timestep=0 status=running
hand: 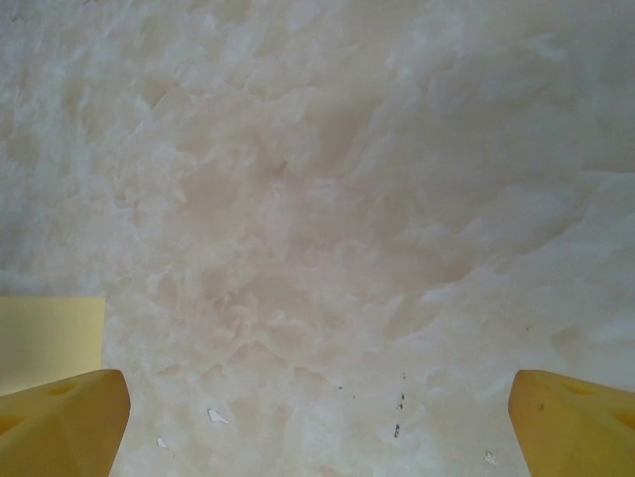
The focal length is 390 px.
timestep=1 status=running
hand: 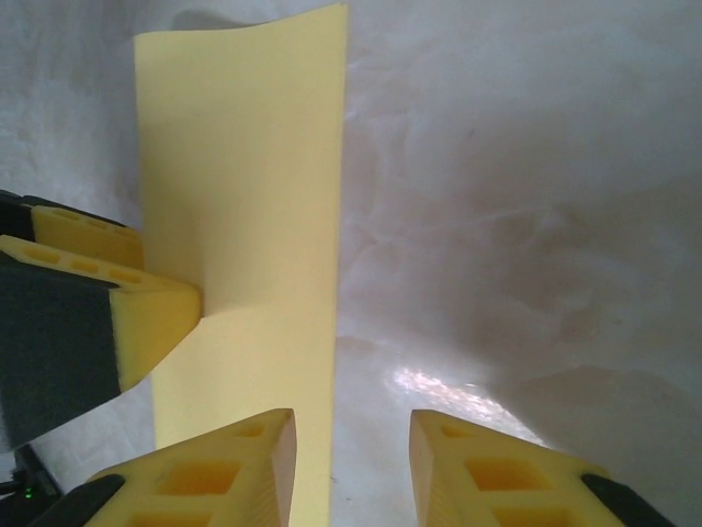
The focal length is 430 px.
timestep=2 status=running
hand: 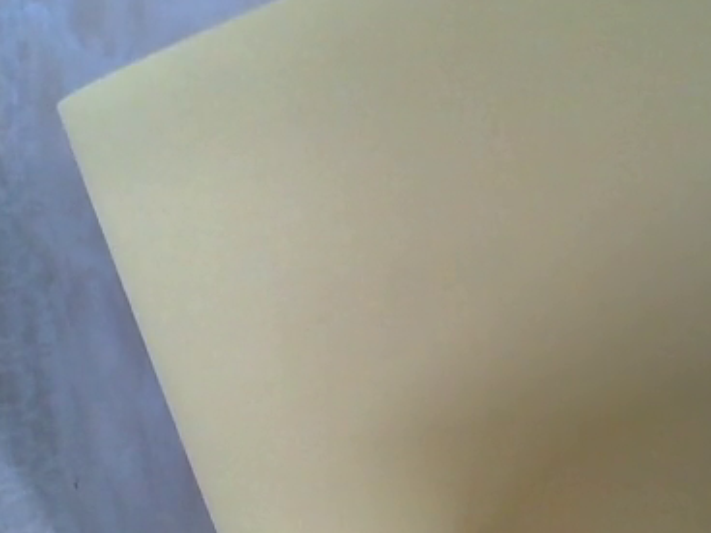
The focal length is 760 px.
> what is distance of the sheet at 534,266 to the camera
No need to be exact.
88 mm
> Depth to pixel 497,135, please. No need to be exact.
92 mm
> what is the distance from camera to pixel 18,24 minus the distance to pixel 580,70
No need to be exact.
166 mm
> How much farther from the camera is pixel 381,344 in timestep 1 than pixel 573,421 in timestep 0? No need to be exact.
49 mm
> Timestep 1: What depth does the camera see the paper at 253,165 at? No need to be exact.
148 mm
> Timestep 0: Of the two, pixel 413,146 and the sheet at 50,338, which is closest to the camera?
pixel 413,146
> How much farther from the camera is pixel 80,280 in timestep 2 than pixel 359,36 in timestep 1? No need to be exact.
110 mm
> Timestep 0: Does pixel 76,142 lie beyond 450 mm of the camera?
no
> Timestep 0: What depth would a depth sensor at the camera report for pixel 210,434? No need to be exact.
235 mm
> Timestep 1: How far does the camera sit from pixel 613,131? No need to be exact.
79 mm
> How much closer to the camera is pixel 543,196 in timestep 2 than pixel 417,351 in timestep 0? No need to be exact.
95 mm
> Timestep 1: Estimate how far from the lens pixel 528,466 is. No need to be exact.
69 mm
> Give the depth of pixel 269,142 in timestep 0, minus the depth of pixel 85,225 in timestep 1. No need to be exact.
66 mm
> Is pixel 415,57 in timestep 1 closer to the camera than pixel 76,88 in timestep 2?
yes
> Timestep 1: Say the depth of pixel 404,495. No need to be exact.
124 mm
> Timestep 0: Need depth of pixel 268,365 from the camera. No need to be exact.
221 mm
